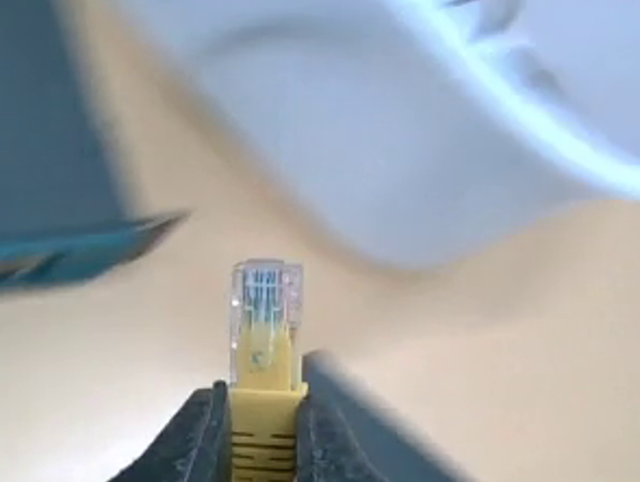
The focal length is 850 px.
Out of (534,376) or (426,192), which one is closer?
(426,192)

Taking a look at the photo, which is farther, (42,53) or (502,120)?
(42,53)

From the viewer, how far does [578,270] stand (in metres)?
0.546

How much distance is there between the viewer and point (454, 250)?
0.382m

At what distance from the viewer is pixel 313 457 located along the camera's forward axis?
10.7cm

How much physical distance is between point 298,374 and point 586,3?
399 mm

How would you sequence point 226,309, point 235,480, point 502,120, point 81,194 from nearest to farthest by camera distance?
point 235,480
point 502,120
point 81,194
point 226,309

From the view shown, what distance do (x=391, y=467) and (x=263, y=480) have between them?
263mm

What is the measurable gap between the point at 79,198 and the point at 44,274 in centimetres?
3.1

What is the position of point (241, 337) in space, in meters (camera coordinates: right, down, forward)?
(-0.013, 0.016, 0.141)

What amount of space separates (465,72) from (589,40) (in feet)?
0.801

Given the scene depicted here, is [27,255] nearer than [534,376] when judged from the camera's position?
Yes

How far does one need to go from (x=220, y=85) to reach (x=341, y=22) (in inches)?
2.96

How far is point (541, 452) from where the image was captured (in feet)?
1.489

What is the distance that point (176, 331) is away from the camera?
36.2 cm

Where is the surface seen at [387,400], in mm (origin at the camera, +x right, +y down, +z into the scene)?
(33, 78, 410)

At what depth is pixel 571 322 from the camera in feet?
1.698

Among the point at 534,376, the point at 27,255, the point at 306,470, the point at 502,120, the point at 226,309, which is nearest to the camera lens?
the point at 306,470

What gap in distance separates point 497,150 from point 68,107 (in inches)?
6.44

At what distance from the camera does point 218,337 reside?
1.222 ft

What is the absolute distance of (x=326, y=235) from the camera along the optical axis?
38.1 cm

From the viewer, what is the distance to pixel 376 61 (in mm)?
280

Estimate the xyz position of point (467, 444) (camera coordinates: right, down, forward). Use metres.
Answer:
(0.075, 0.103, 0.427)
